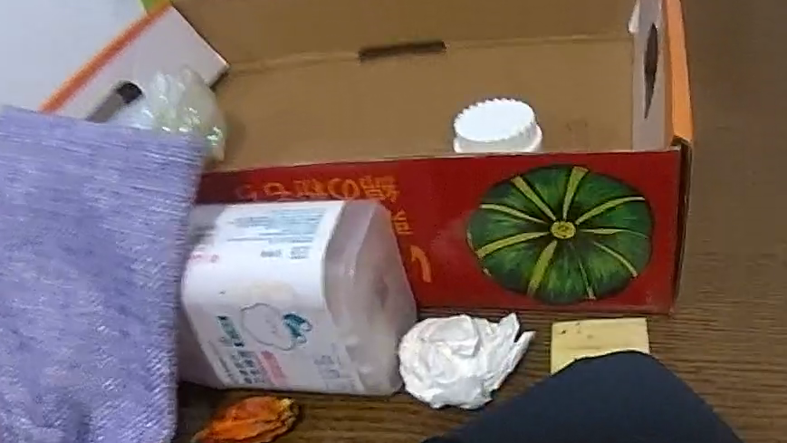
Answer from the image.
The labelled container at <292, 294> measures 8 cm across.
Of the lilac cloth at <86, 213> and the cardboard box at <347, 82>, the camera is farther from the cardboard box.
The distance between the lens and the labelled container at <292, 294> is 19 cm.
